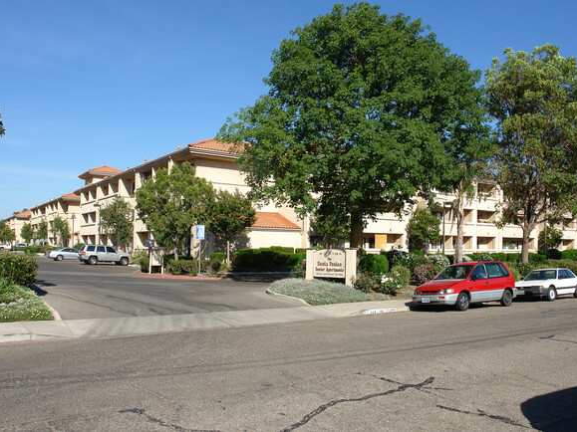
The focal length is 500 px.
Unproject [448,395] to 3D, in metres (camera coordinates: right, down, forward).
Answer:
(2.07, 2.32, 6.39)

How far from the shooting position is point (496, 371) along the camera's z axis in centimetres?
768

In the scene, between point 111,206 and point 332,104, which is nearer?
point 332,104

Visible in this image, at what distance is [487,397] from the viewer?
6328mm

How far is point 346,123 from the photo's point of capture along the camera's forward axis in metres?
18.3

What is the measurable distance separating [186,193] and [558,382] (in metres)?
25.0

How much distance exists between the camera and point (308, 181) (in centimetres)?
2092

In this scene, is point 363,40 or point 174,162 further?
point 174,162

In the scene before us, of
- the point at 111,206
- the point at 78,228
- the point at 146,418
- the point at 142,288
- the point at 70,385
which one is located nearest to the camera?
the point at 146,418

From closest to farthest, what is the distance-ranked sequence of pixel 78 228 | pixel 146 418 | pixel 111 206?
pixel 146 418, pixel 111 206, pixel 78 228

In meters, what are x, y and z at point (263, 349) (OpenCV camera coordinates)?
(-0.47, 2.51, 9.31)

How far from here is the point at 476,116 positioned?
20.1 m

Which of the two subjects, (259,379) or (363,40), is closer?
(259,379)

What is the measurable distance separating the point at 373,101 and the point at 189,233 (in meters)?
16.5

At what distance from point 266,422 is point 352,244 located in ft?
53.7

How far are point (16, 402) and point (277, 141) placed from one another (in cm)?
1492

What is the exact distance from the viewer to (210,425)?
5178 mm

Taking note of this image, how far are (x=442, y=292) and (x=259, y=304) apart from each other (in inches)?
234

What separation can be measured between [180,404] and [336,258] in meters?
14.2

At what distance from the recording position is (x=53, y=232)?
7022 centimetres

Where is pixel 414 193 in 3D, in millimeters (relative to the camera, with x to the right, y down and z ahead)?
(4787, -855, 18923)

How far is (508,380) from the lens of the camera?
717 cm

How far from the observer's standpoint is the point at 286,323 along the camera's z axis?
1346 cm
